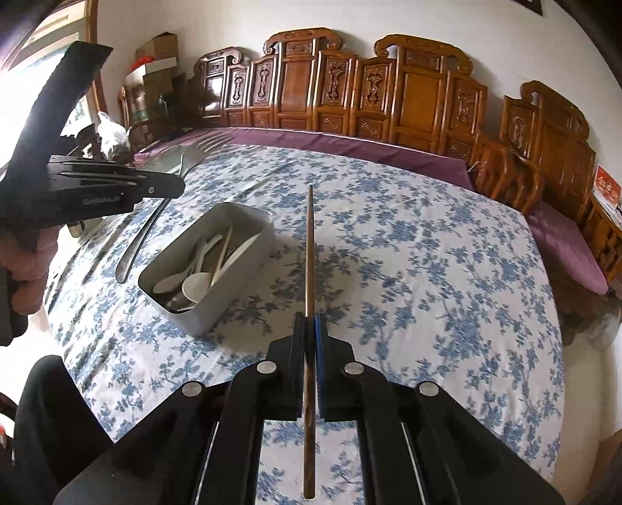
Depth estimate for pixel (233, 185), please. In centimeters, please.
54.6 centimeters

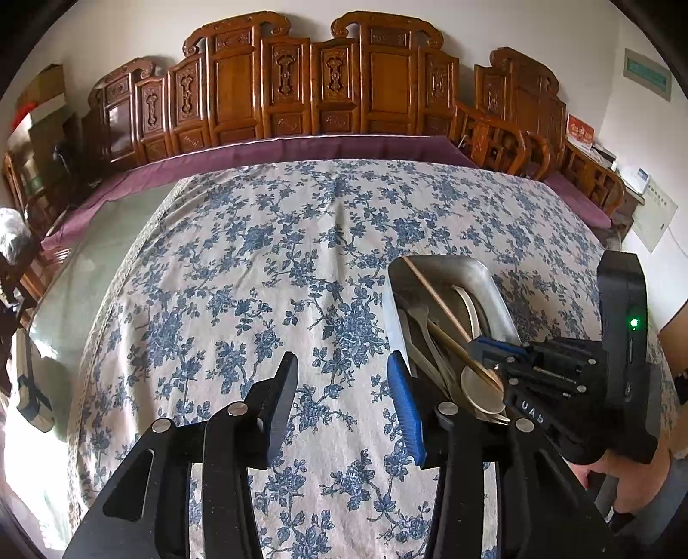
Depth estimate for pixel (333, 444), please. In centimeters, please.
20.7 centimeters

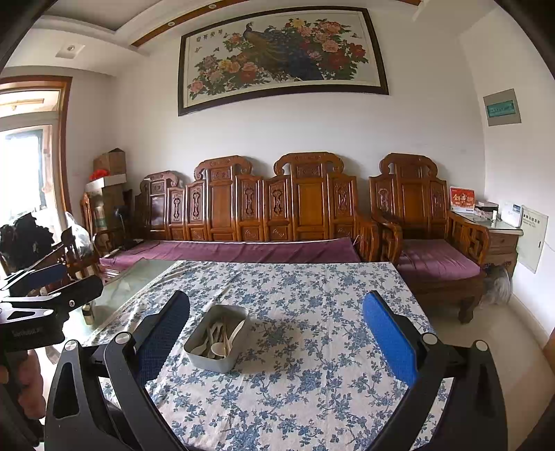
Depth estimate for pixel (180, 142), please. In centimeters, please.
170.4 centimeters

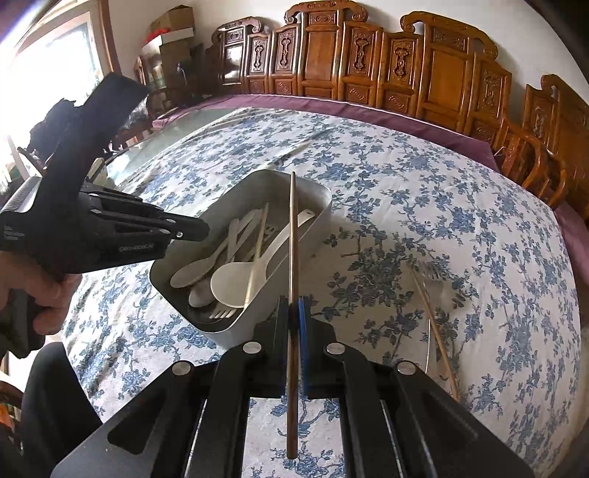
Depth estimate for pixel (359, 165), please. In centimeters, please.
39.0 centimeters

